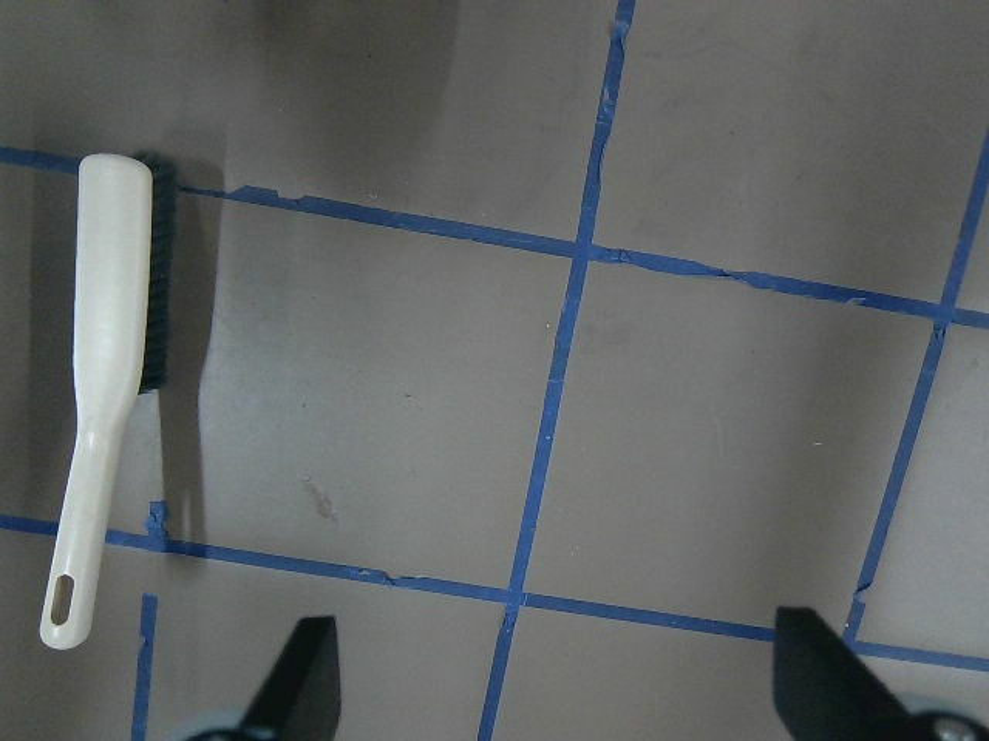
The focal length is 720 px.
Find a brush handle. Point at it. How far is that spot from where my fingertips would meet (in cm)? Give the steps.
Where the fingertips would meet: at (550, 629), depth ~ 16.0 cm
Brush handle: at (115, 184), depth ~ 39.1 cm
Ahead = object depth - fingertip depth = 39.1 - 16.0 = 23.1 cm
Right of the fingertips ~ -22.0 cm
Down from the fingertips ~ -15.9 cm
Straight-line distance = sqrt(ahead**2 + right**2 + down**2) = sqrt(23.1**2 + (-22.0)**2 + (-15.9)**2) = 35.6 cm
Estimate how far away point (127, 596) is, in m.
0.492
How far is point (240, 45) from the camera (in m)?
0.421
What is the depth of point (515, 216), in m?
0.442
